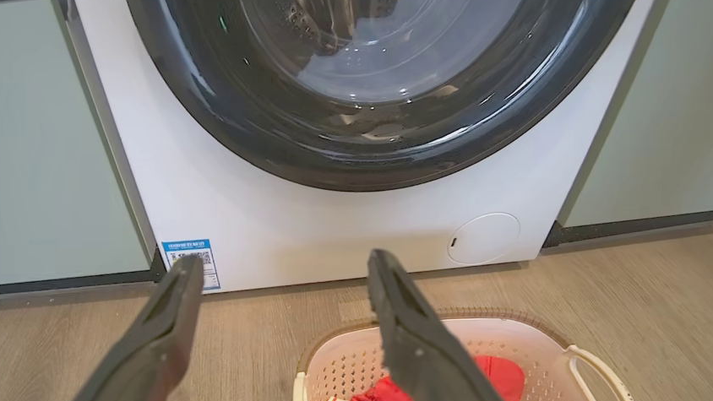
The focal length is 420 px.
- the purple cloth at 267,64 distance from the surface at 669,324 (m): not in view
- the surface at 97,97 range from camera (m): 0.407
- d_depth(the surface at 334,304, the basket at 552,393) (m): 0.196
